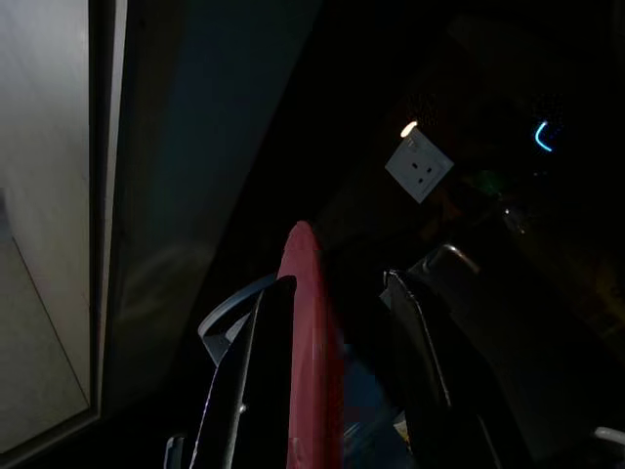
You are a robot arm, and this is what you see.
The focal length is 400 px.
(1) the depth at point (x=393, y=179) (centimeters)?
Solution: 65.2 centimeters
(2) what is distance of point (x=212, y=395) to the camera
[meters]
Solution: 0.073 meters
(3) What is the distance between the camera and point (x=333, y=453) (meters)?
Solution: 0.087 meters
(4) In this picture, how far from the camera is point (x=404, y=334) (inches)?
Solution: 3.6 inches
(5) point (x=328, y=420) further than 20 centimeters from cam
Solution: no
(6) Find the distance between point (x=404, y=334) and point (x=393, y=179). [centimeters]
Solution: 58.1 centimeters
